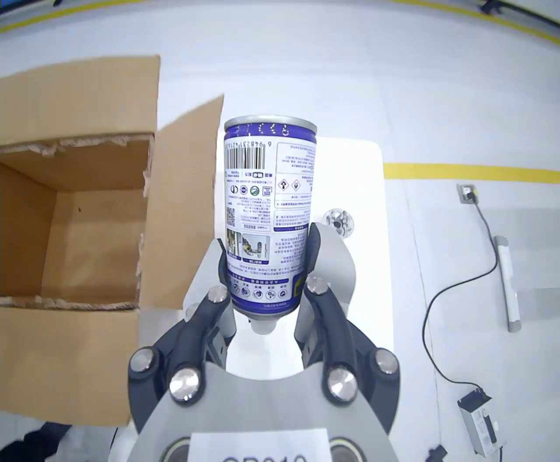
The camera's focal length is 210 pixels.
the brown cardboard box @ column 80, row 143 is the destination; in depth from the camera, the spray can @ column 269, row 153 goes farther
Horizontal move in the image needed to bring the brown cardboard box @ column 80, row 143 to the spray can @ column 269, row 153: right.
